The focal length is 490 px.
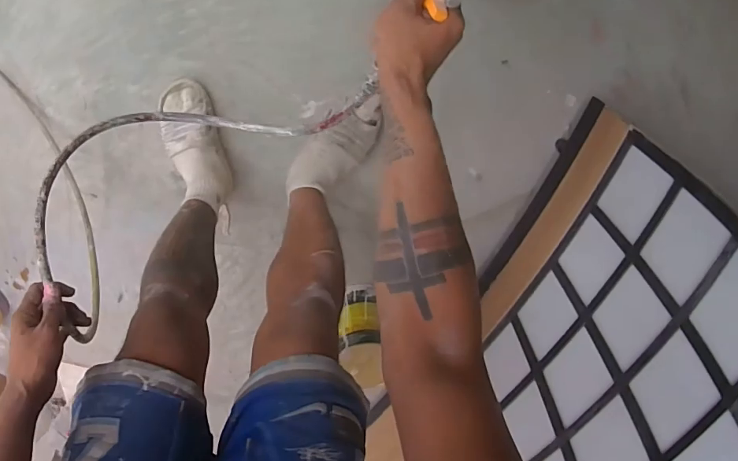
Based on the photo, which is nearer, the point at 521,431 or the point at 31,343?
the point at 31,343

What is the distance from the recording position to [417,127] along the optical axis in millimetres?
432

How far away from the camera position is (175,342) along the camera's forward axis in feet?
1.76

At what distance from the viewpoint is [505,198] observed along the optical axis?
3.628 ft

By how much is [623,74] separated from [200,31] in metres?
0.96

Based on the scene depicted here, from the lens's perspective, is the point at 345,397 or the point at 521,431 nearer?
the point at 345,397

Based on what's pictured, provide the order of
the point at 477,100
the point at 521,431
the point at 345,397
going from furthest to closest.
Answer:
the point at 477,100
the point at 521,431
the point at 345,397

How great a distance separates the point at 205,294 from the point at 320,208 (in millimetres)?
255

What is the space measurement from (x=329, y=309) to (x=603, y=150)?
631mm

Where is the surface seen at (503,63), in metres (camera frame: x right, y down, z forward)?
(0.289, -0.330, 0.931)

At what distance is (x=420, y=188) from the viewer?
0.43 meters

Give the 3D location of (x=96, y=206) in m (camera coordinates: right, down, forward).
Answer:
(-0.627, -0.049, 0.992)

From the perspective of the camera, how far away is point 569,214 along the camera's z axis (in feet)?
3.08

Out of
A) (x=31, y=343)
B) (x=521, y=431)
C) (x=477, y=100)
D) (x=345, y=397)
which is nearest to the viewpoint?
(x=31, y=343)

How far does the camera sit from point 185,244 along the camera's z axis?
2.402 ft

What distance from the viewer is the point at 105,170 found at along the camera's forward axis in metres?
0.95

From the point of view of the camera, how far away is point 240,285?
3.774 ft

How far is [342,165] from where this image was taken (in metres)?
0.94

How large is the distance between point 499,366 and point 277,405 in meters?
0.61

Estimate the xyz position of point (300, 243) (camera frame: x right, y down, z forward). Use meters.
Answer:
(-0.105, 0.020, 0.745)

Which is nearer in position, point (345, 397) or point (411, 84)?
point (411, 84)

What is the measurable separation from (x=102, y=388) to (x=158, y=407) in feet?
0.23

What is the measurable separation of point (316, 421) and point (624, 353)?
53.3cm
